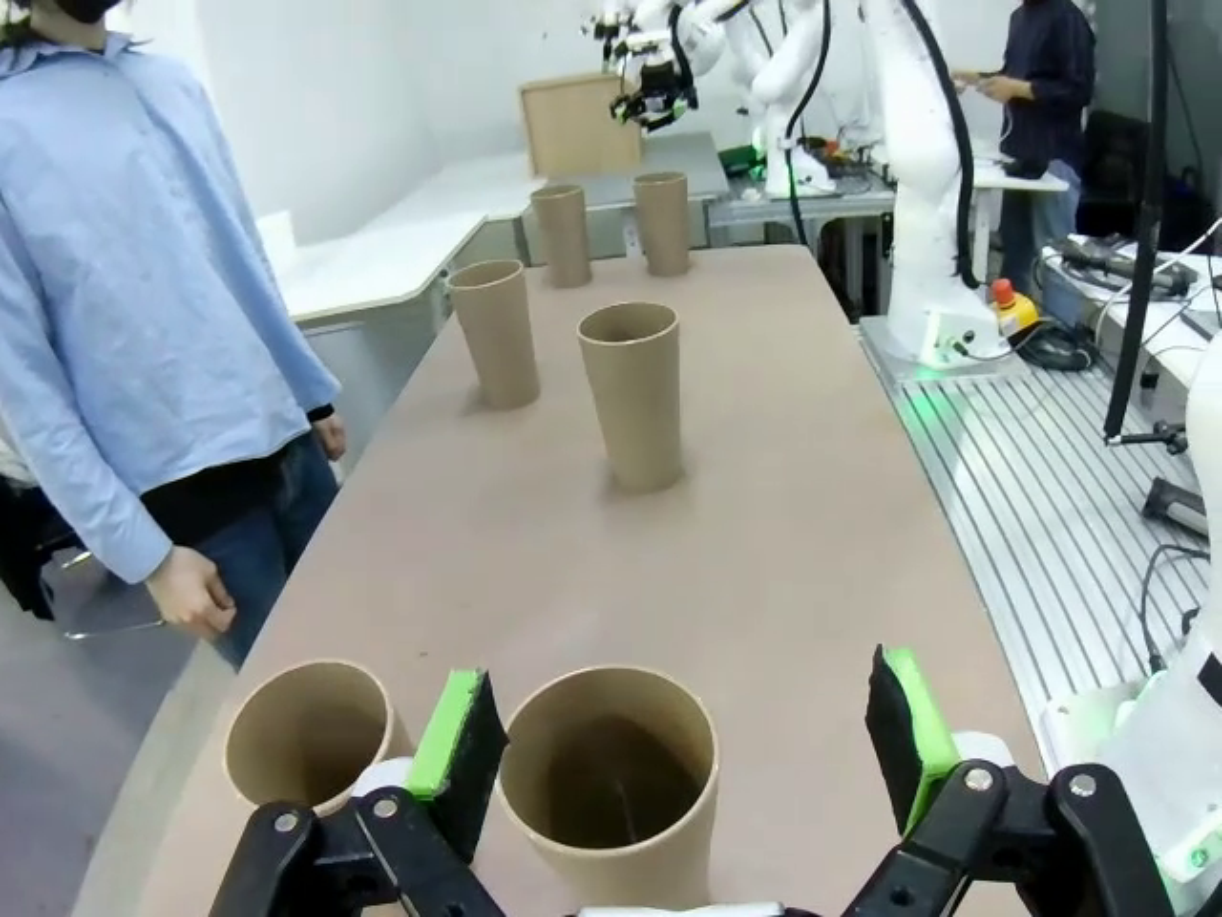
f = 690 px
### For my lab report, what is the width of the cup at (489, 300), in metres? Reply in plain English.
The cup at (489, 300) has a width of 0.071 metres.

### How long is the cup at (489, 300) in reality, in metres? Reply in plain English.
The actual length of the cup at (489, 300) is close to 0.175 metres.

### What depth does the camera see the cup at (489, 300) at, in metres? Reply in plain English.
Measured from the camera, the cup at (489, 300) is 0.722 metres away.

